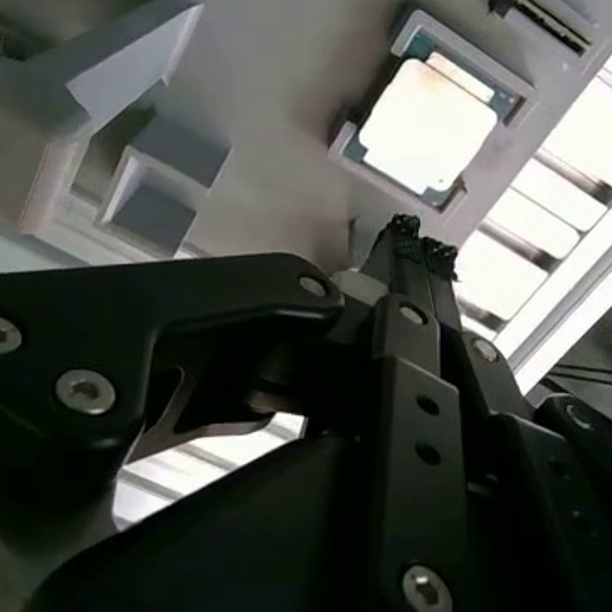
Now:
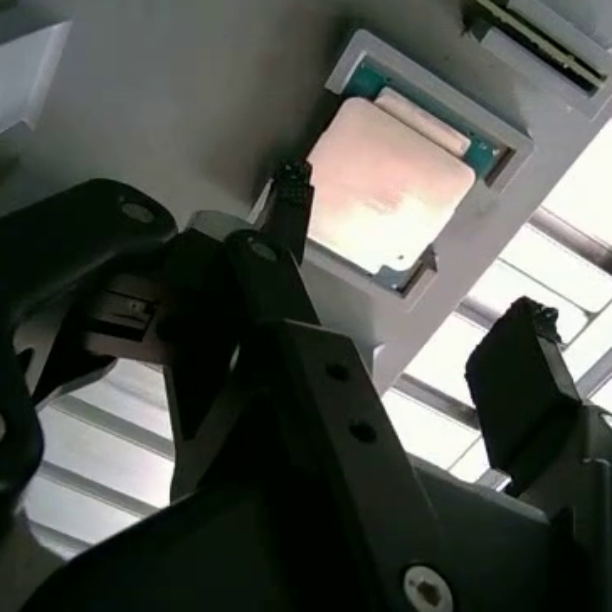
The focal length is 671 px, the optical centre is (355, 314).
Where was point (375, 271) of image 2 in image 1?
[421, 192]
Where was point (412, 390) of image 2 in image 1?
hidden
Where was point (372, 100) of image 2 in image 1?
[424, 61]
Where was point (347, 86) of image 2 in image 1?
[406, 51]
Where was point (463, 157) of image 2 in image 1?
[488, 103]
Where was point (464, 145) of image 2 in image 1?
[489, 94]
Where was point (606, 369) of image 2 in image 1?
[592, 279]
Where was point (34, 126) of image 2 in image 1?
[168, 83]
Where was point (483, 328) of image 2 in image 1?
[499, 245]
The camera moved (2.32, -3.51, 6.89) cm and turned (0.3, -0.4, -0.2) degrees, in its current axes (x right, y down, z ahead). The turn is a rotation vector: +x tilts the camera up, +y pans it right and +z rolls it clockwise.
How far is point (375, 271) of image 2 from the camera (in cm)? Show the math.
In image 1: (421, 192)
Lens distortion: small
Without the rotation = (421, 192) rotated by (-0.3, 0.4, 0.2) degrees = (426, 196)
Parallax in y = 196 - 271 = -75 px
Pixels from centre = 196 - 314 = -118 px
Depth = (focal length * move down - pixels from centre * move ahead) / parallax = (671 * (-3.51) - (-118) * 6.89) / (-75) = (-2355.21 - (-813.02)) / (-75) = -1542.19 / (-75) = 20.6 cm
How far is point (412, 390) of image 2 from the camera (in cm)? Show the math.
In image 1: hidden, so can't triangulate
Depth by eye: about 25.6 cm
